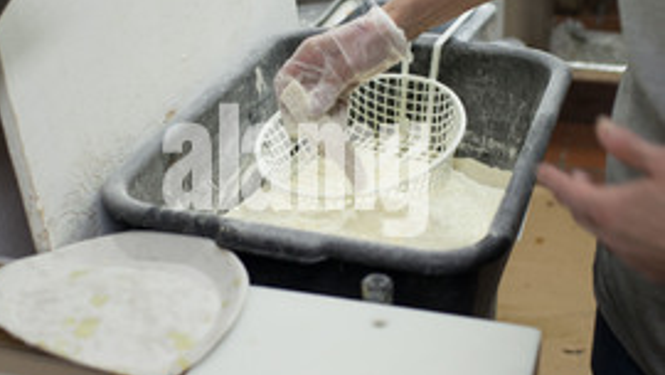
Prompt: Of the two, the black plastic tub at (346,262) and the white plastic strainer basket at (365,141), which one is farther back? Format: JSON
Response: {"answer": "white plastic strainer basket"}

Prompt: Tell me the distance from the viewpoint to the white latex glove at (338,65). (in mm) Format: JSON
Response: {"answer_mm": 1714}

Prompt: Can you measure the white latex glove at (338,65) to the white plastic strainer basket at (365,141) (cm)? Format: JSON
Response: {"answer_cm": 19.4}

